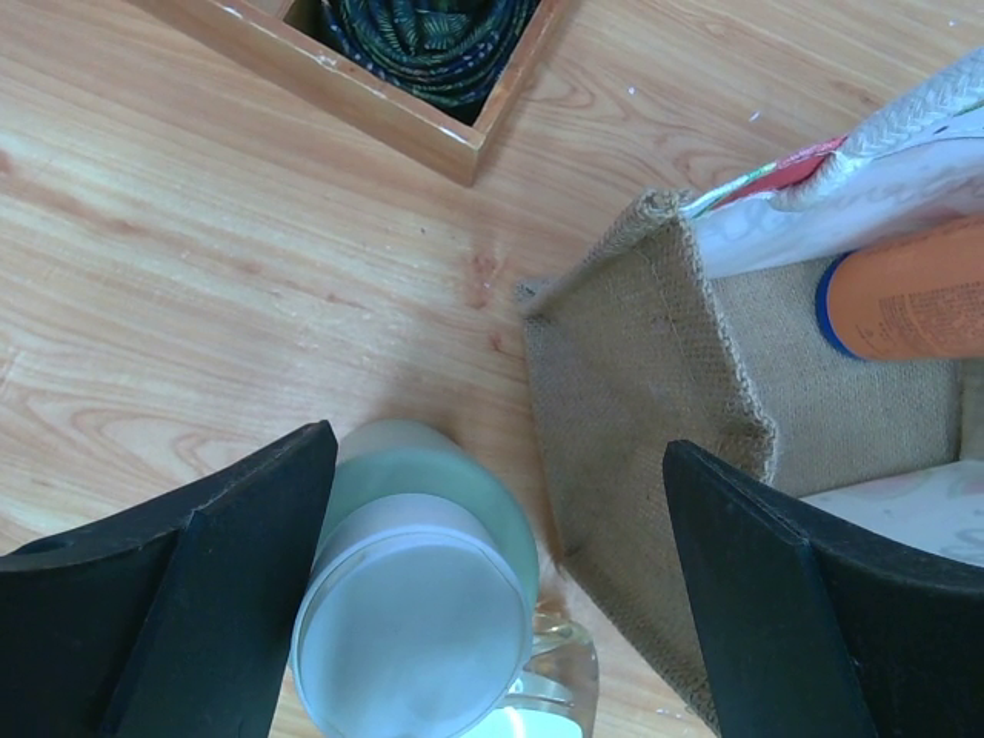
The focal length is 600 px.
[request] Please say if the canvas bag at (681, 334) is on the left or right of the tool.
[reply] right
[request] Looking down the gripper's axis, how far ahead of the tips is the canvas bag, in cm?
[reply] 1.9
